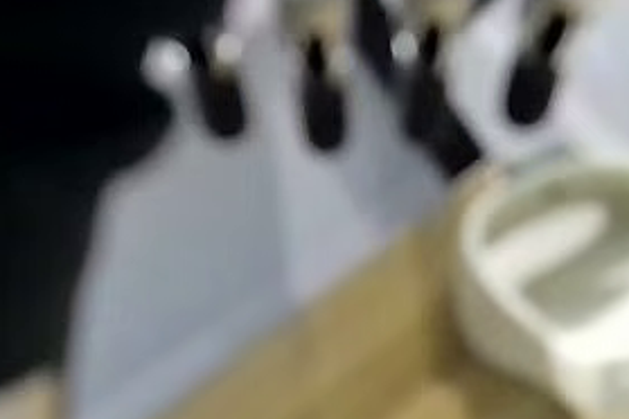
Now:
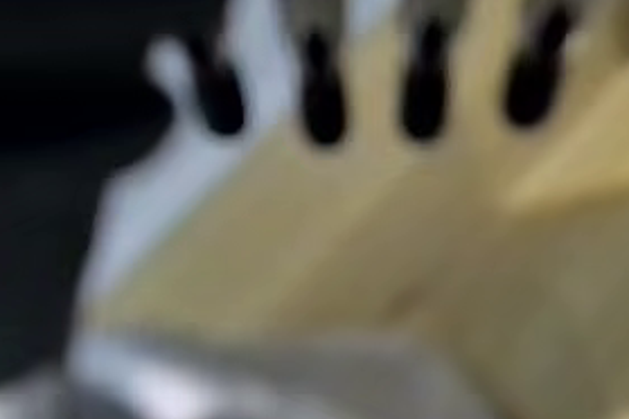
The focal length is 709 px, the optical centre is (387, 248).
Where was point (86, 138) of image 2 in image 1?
on the gripper
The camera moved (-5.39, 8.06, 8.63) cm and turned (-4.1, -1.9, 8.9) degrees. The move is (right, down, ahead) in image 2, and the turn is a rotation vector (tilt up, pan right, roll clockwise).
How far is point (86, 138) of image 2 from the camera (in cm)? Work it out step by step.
Same point in image 1: it moves with the camera, so can't triangulate
Estimated depth ≈ 7.5 cm
